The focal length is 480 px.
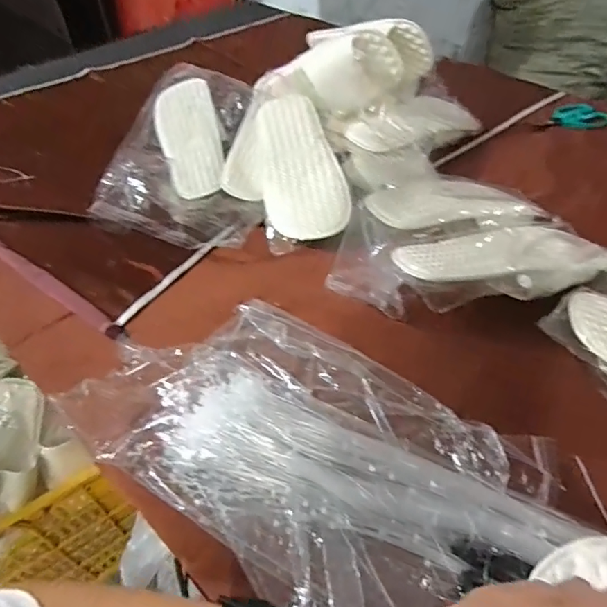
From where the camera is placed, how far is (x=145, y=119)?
780 mm

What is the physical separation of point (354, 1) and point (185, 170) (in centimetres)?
149.1

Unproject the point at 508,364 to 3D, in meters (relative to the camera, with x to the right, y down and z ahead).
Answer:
(0.208, 0.061, 0.485)

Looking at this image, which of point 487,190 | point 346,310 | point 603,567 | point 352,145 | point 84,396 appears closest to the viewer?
point 603,567

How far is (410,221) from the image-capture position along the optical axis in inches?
20.50

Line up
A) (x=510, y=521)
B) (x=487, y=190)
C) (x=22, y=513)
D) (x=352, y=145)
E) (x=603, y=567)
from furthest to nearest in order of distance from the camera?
1. (x=22, y=513)
2. (x=352, y=145)
3. (x=487, y=190)
4. (x=510, y=521)
5. (x=603, y=567)

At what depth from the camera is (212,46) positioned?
1.13 meters

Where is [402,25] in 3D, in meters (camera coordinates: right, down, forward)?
(0.144, -0.403, 0.695)

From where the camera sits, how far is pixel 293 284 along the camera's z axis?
1.899ft

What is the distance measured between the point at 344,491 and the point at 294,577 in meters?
0.07

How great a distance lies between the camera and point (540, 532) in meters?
0.35

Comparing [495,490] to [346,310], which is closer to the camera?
[495,490]

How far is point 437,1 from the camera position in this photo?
2.08 m

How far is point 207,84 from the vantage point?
77.9 cm

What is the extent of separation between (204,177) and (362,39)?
11.90 inches

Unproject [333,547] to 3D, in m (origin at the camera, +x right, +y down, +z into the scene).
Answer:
(0.023, 0.185, 0.364)

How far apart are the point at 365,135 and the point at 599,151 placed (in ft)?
1.31

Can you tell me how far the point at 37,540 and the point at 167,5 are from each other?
219.2 centimetres

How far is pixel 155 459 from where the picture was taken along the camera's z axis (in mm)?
401

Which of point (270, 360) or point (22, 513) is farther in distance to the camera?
point (22, 513)

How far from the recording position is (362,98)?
72.2cm

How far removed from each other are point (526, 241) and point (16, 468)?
0.85 metres

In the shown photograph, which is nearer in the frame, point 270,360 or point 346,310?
point 270,360
